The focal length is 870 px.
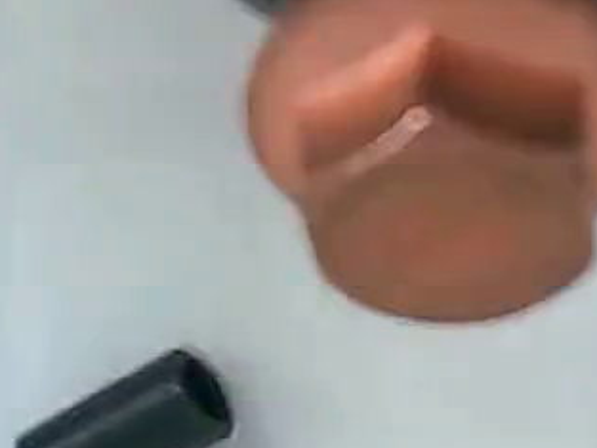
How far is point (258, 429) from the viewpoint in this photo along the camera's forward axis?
0.301m

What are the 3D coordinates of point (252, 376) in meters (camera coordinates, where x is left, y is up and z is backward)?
(0.016, -0.053, -0.300)

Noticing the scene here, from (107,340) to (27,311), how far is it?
2.8 cm

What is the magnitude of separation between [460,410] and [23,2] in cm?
20.8

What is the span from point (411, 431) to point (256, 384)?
2.33 inches

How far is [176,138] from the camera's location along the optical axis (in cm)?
29.0

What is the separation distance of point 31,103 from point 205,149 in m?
0.060

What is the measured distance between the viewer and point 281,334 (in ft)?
0.993

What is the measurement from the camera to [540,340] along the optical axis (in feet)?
1.076

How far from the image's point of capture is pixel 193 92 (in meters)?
0.291

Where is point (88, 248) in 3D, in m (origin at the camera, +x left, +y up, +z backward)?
(0.070, -0.008, -0.284)

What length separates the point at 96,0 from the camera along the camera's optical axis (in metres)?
0.281

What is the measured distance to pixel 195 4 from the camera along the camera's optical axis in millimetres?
290

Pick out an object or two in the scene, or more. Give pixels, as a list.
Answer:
- copper hex-head bolt (456,138)

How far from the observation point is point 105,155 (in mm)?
284
